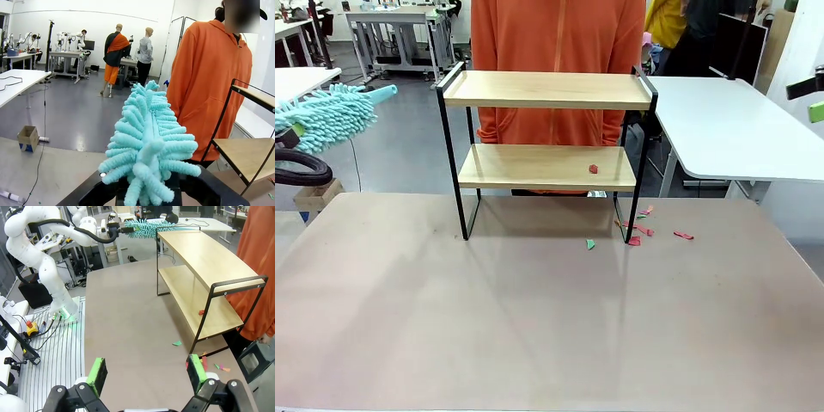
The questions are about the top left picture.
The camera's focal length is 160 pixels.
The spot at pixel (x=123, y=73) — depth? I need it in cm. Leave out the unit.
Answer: 445.2
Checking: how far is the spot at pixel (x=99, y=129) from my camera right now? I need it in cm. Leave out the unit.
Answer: 225.8
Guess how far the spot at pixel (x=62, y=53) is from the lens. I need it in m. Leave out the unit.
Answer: 3.541
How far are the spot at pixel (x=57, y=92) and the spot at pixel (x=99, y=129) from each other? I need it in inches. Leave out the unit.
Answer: 66.7
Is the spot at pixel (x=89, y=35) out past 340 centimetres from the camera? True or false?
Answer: true
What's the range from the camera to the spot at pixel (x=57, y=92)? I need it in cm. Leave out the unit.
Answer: 321.7
